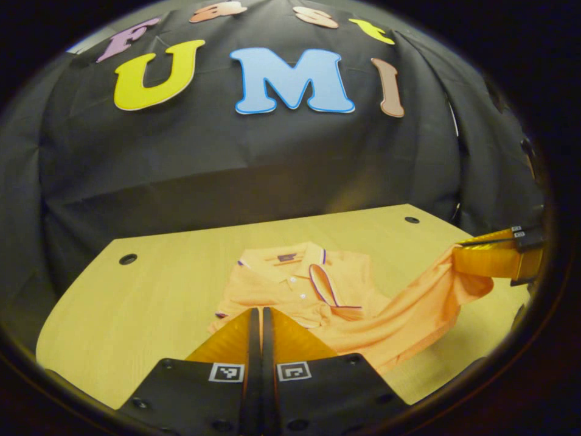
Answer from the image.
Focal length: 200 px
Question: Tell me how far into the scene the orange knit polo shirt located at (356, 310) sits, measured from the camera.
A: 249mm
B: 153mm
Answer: A

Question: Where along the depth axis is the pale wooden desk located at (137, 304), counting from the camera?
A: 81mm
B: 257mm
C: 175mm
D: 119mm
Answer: B

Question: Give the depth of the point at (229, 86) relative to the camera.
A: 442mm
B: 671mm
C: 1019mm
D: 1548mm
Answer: A

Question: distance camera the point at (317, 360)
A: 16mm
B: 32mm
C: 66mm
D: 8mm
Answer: C

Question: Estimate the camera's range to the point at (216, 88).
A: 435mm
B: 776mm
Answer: A

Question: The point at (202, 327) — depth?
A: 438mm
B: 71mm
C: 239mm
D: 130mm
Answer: C

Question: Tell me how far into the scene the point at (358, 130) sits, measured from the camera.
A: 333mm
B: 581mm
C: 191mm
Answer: B

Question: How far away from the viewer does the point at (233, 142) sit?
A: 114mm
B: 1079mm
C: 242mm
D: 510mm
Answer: D

